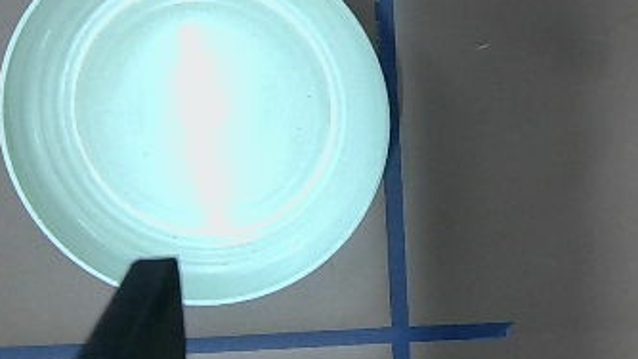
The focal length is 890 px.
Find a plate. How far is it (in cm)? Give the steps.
Location: (191, 105)
Endpoints: (5, 64), (383, 163)
Span in pixels = √((383 - 5)² + (163 - 64)²) = 391 px
Real span ≈ 19.8 cm
Distance = focal length × real span / span in pixels = 890 × 19.8 / 391 = 45.1 cm
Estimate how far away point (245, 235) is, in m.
0.482
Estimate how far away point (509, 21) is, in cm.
46.8
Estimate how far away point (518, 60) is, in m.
0.472
